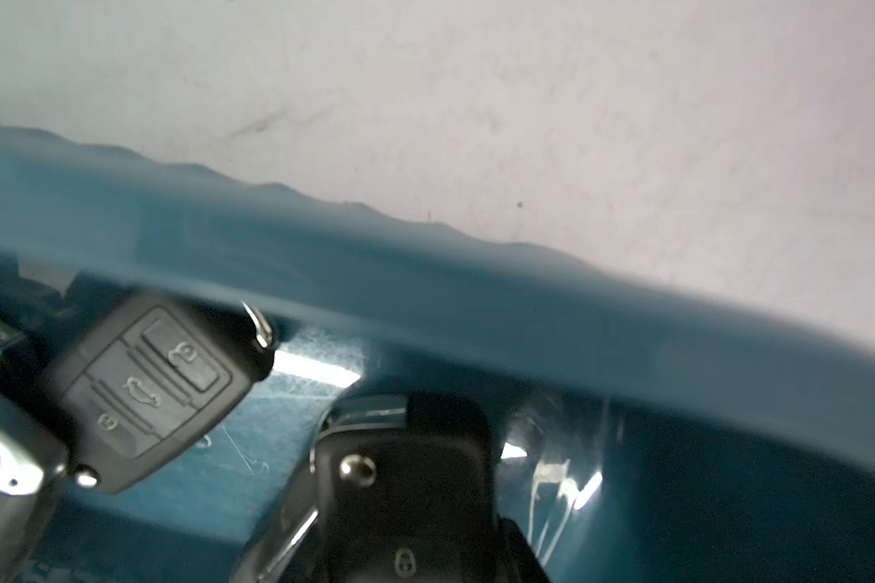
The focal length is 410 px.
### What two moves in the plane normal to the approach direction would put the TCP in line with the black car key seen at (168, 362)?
Left by 2.1 inches / up by 1.6 inches

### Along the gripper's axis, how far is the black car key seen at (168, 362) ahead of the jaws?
Approximately 0.4 inches

